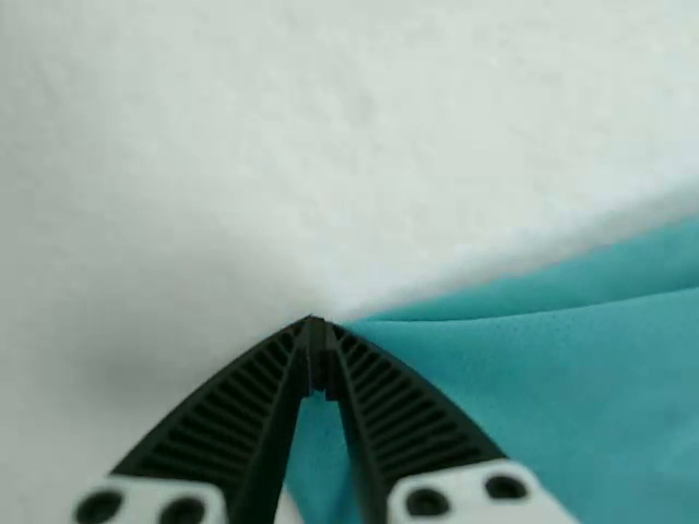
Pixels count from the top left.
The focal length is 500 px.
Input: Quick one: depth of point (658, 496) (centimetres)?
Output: 16.0 centimetres.
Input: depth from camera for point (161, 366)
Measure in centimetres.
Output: 14.2 centimetres.
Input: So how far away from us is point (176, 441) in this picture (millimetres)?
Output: 88 millimetres.
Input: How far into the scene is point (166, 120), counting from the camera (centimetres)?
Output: 11.7 centimetres.
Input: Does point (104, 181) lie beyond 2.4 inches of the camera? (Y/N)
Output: Y.
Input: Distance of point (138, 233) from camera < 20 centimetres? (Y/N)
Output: Y.
